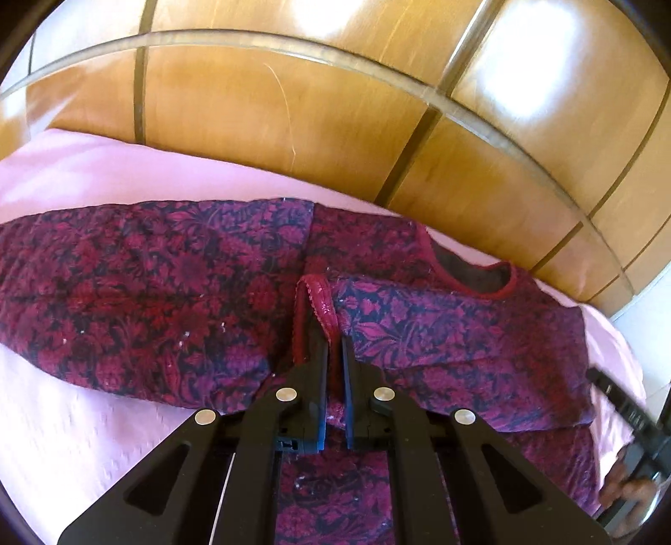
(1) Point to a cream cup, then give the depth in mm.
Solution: Not in frame.
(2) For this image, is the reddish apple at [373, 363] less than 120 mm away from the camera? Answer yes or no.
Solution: Not in frame.
(3) Point to a glossy wooden headboard.
Solution: [292, 104]
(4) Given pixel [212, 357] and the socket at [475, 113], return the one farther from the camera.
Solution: Not visible.
